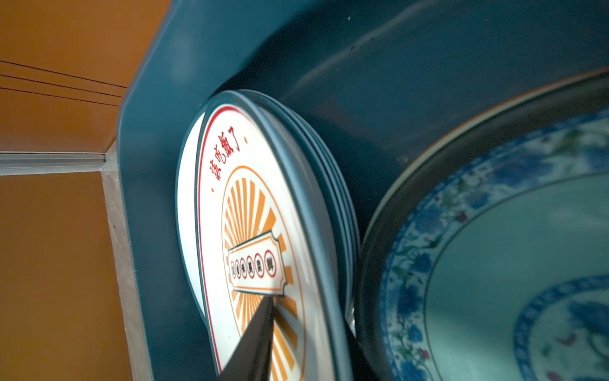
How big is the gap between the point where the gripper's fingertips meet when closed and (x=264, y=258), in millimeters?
26

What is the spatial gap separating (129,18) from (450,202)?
0.336 m

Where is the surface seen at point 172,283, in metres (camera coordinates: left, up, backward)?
(0.118, -0.087, -0.201)

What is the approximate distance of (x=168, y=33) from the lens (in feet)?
0.370

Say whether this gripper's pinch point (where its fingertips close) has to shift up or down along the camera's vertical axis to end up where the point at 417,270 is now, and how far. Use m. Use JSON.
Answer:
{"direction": "up", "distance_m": 0.018}

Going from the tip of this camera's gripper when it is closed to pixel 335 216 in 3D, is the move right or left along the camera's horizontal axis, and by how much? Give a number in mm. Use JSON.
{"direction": "right", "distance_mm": 17}

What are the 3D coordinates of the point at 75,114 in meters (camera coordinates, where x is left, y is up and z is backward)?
(0.415, 0.122, -0.399)

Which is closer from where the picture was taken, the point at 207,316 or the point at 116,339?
the point at 207,316

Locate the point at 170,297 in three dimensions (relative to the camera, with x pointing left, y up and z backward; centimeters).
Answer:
(11.8, -9.7, -19.8)

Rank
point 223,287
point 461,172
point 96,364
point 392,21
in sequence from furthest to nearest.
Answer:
1. point 96,364
2. point 223,287
3. point 392,21
4. point 461,172

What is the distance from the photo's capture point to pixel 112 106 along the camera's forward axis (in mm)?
398

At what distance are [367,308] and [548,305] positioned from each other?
57mm

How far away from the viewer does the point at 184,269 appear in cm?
20.6

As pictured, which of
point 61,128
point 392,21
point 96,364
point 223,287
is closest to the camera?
point 392,21

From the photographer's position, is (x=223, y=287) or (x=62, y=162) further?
(x=62, y=162)

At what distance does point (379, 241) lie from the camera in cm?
8.9

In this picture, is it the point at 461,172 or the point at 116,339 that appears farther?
the point at 116,339

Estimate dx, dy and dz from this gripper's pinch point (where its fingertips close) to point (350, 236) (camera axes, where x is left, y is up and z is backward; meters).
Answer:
(-0.025, 0.028, -0.002)

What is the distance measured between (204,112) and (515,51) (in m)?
0.159

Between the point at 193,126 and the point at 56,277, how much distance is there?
681 mm

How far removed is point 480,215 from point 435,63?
0.064 meters

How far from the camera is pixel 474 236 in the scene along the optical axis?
0.076 meters

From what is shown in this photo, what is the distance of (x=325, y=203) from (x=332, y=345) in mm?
47

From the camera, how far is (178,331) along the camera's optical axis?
0.196 metres

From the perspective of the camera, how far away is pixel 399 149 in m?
0.108

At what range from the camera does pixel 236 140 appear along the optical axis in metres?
0.121

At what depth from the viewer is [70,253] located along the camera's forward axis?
55.0cm
